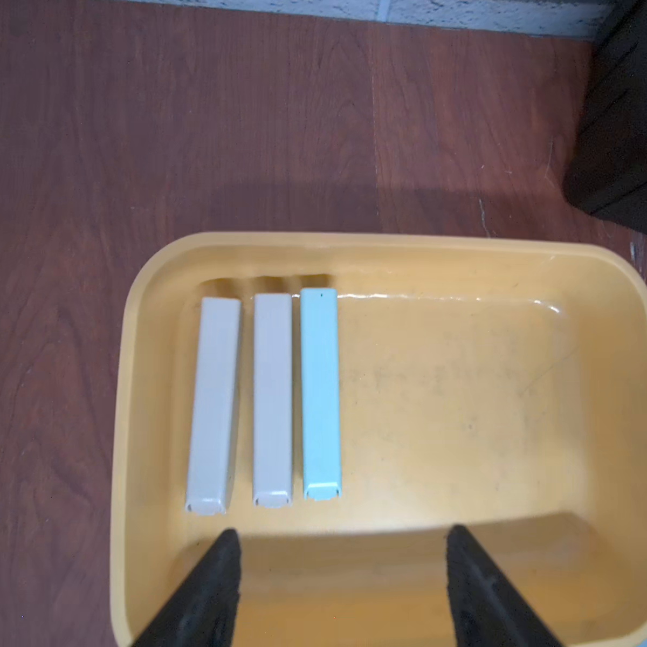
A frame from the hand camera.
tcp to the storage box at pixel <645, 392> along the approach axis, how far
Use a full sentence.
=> The axial distance from the jaws to the storage box at pixel <645, 392> is 148 millimetres.
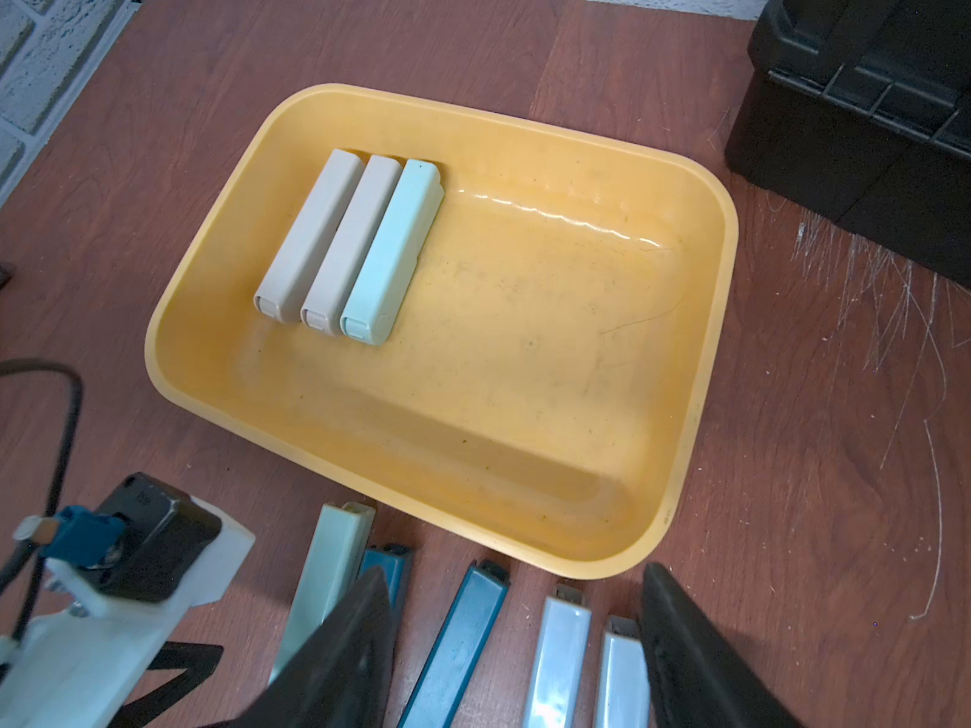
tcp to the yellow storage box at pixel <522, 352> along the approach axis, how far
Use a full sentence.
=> The axial distance from the jaws to the yellow storage box at pixel <522, 352> is 218 millimetres.
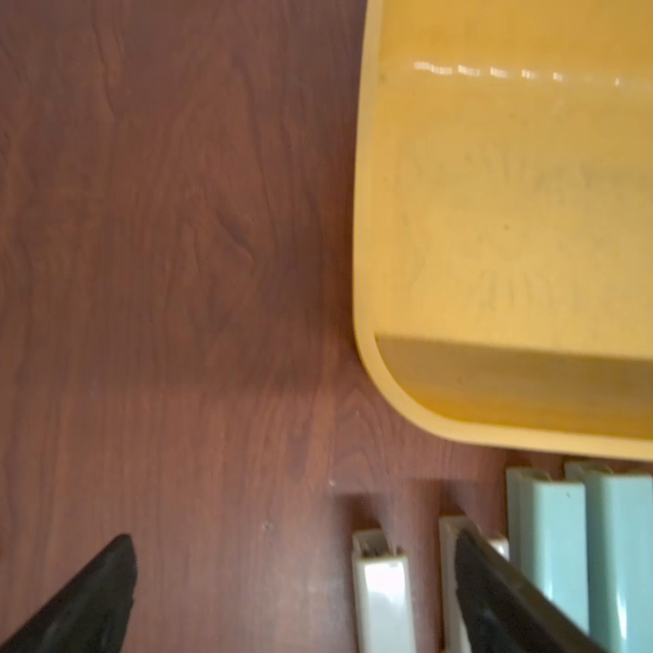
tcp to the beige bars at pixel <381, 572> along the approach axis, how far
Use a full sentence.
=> The axial distance from the jaws to the beige bars at pixel <381, 572> is 46 millimetres.
